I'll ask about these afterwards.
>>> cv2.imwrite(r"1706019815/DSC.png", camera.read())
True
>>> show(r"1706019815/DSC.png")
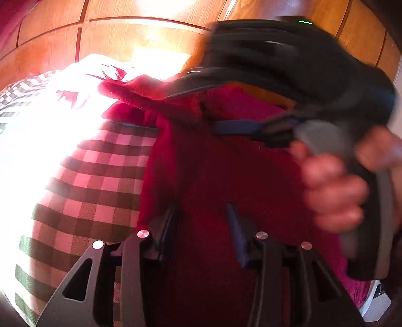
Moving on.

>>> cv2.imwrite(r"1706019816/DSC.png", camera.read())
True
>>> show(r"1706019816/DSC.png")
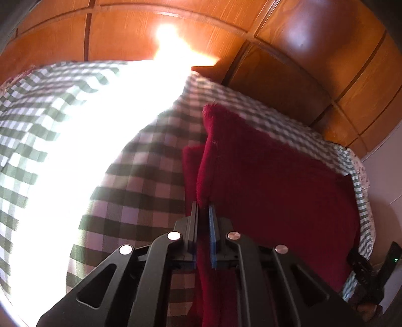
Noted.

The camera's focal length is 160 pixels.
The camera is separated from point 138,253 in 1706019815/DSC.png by 6.1 cm.
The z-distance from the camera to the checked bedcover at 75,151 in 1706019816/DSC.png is 13.1 cm.
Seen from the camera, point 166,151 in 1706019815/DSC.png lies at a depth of 14.3 cm.
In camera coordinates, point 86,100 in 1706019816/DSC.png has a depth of 16.5 cm.
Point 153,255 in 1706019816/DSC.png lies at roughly 6.1 cm from the camera.
